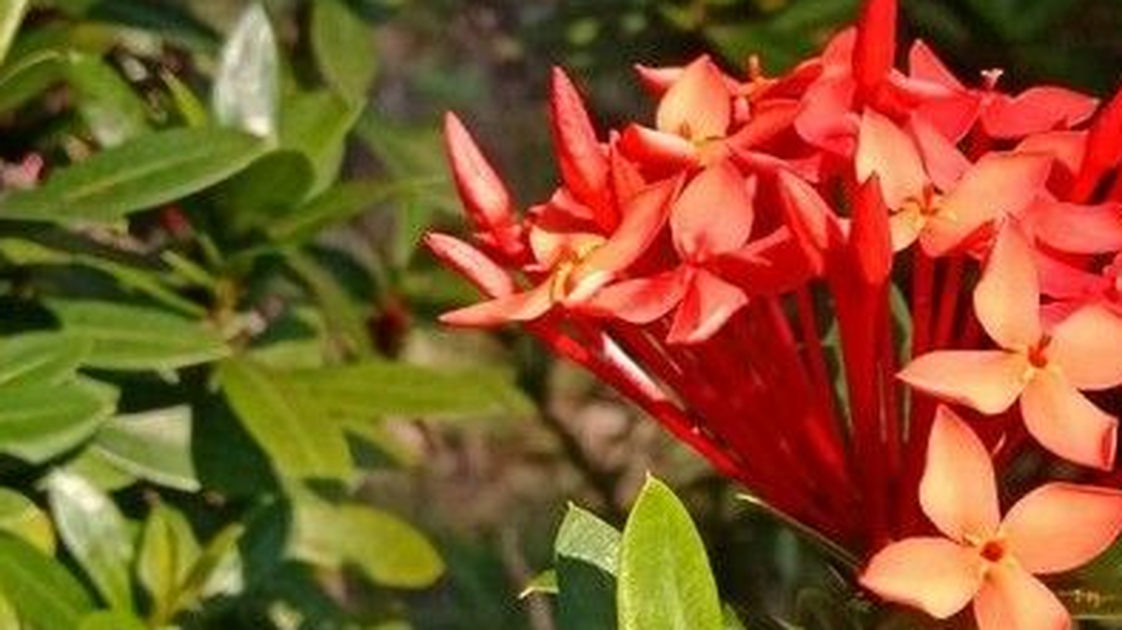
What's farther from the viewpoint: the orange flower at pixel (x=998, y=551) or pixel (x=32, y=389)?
pixel (x=32, y=389)

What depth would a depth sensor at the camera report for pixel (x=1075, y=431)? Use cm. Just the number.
34

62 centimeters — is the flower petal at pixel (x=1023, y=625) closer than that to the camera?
Yes.

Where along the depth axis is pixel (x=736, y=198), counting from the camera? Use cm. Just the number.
34

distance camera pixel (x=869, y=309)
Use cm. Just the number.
34

